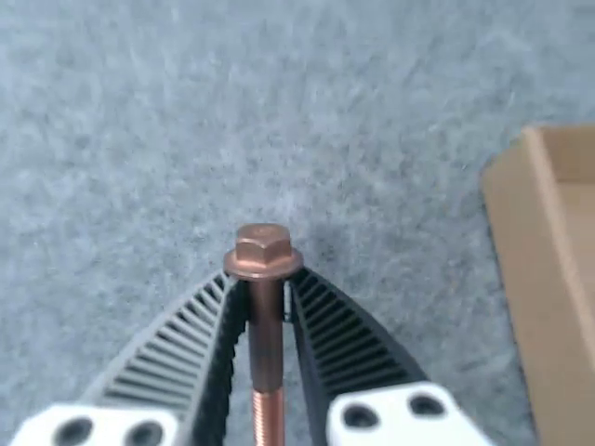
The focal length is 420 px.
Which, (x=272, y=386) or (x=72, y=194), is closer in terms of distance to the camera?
(x=272, y=386)

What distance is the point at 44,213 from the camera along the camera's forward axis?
0.174 meters

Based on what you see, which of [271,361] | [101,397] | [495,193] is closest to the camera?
[101,397]

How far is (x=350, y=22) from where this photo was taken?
0.721 feet

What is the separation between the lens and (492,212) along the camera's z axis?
17.4cm

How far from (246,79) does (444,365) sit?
0.155 meters

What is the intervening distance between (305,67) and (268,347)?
0.145m

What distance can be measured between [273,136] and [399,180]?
2.38 inches

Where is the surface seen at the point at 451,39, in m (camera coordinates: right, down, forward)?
(0.083, -0.093, 0.218)

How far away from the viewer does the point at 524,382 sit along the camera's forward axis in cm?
16.4

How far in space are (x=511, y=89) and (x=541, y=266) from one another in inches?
4.27

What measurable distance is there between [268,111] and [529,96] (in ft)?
0.424

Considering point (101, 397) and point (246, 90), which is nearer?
point (101, 397)

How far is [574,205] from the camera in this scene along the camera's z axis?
186mm

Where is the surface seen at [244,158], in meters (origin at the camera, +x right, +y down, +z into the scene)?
(-0.020, -0.028, 0.190)

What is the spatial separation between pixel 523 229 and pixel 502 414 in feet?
0.231

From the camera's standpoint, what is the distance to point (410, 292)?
0.171 meters

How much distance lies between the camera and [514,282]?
0.523 ft

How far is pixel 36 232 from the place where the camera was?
0.171 m

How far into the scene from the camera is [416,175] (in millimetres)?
190

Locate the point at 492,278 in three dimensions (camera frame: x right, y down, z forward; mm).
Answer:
(84, 24, 175)

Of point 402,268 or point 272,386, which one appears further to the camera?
point 402,268

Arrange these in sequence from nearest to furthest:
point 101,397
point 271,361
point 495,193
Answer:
point 101,397 < point 271,361 < point 495,193
